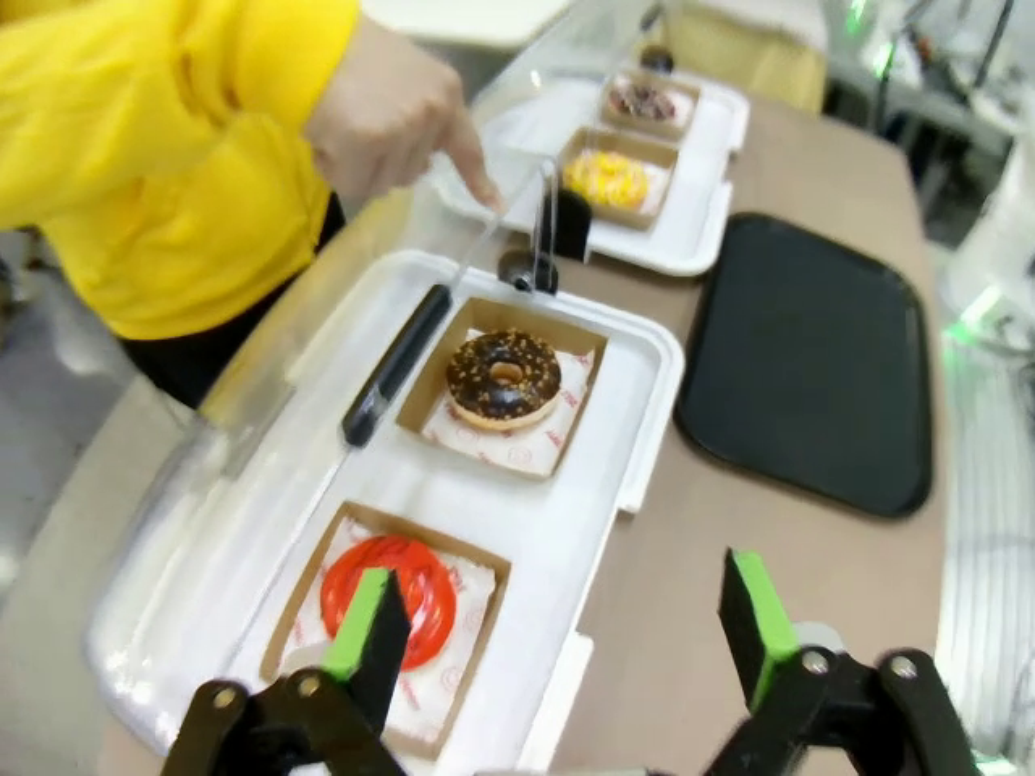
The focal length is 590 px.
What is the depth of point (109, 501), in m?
1.305
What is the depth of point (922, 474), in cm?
45.4
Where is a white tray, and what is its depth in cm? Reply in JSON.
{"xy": [188, 613], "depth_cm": 24.8}
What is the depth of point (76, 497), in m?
1.311
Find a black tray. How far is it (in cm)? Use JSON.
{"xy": [806, 388], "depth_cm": 50.5}
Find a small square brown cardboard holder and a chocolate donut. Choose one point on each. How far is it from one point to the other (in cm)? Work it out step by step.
Small square brown cardboard holder: at (385, 524), depth ~ 40.0 cm
Chocolate donut: at (505, 372), depth ~ 47.7 cm
Gap across the image ~ 13.8 cm
Depth gap = 47.7 - 40.0 = 7.7 cm
Straight-line distance = sqrt(gap across the image**2 + depth gap**2) = sqrt(13.8**2 + 7.7**2) = 15.8 cm
